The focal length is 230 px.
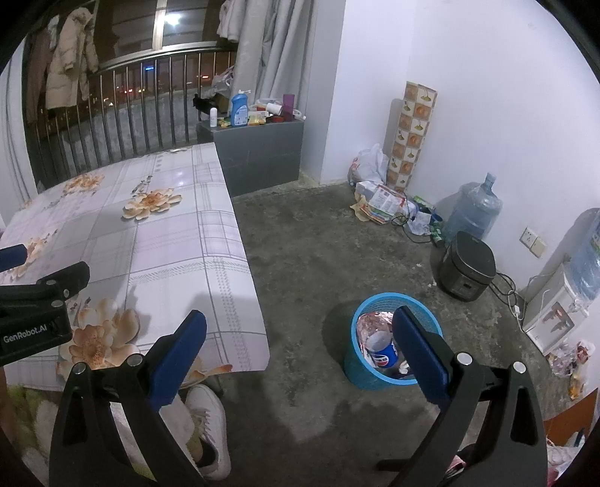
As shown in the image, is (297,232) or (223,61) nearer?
(297,232)

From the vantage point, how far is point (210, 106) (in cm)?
149.5

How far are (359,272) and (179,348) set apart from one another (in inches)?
35.16

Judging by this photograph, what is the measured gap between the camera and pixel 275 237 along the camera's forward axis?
1.037m

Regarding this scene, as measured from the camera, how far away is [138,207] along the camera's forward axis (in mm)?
316

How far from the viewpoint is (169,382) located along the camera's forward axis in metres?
0.062

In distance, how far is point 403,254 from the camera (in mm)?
1019

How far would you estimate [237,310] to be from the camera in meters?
0.218

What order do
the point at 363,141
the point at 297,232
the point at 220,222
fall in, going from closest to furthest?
1. the point at 220,222
2. the point at 297,232
3. the point at 363,141

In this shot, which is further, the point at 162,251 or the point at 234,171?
the point at 234,171

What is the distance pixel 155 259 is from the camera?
239 mm

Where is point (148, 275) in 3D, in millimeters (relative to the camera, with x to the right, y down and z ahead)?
(-168, 31, 221)

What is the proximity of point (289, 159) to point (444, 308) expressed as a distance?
115.6 cm

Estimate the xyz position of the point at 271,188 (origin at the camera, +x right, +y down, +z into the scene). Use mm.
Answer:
(-159, -366, 1377)

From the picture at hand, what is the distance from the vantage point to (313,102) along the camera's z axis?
121.8 centimetres

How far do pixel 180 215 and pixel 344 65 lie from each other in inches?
48.46

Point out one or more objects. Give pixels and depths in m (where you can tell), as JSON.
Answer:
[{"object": "Pepsi bottle", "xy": [383, 350], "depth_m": 0.454}, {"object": "blue basket", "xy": [360, 374]}, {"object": "white sneaker", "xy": [210, 419], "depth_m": 0.387}]

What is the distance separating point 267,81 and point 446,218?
145.4 centimetres
